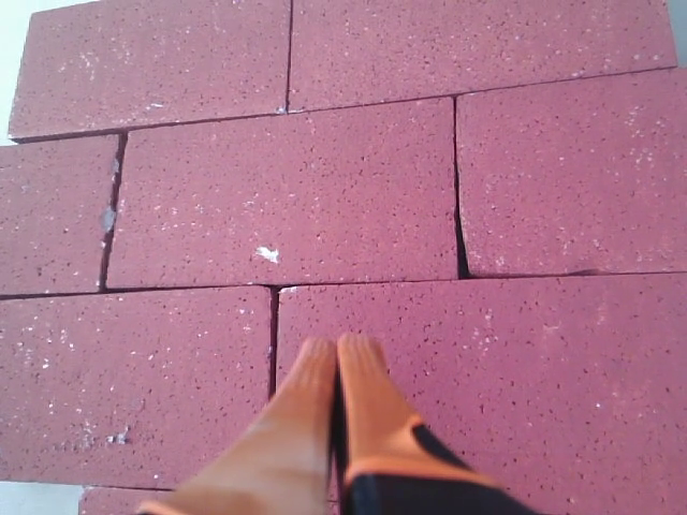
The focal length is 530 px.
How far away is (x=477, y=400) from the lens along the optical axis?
28.4 centimetres

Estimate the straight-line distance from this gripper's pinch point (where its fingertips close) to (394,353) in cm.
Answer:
18.7

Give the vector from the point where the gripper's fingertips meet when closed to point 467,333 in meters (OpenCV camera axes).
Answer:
(0.070, 0.022, 0.174)

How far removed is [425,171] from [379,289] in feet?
0.256

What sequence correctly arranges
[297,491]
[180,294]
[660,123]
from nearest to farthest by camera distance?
[297,491], [660,123], [180,294]

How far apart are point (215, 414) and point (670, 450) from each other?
24.3 cm

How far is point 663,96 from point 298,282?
0.772 ft

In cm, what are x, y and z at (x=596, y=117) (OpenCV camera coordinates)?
(14.6, -6.8, 30.6)

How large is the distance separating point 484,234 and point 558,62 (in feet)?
0.375

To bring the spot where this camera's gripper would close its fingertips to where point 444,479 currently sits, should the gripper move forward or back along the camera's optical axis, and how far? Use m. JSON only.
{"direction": "back", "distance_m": 0.054}

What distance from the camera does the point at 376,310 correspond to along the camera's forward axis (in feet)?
1.021

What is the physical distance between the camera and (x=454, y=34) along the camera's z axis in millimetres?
344

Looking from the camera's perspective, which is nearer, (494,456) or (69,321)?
(494,456)

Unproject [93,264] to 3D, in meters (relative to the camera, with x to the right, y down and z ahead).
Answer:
(-0.173, 0.020, 0.372)

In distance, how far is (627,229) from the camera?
0.286 m

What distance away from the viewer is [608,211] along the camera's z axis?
291mm

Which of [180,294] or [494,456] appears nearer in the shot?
[494,456]

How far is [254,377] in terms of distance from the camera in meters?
0.320

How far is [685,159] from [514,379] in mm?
150

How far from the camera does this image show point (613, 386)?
269 mm

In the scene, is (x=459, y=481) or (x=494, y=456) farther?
(x=494, y=456)

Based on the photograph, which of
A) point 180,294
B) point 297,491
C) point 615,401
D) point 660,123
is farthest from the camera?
point 180,294

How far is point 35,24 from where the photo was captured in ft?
1.480

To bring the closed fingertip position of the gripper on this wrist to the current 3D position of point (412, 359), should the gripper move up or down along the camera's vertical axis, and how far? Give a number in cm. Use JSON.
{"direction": "down", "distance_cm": 3.8}

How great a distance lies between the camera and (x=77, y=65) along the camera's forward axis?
1.394ft

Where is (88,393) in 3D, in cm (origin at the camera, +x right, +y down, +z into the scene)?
(-16.4, 10.2, 34.5)

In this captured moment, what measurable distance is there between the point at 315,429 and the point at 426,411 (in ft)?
0.743
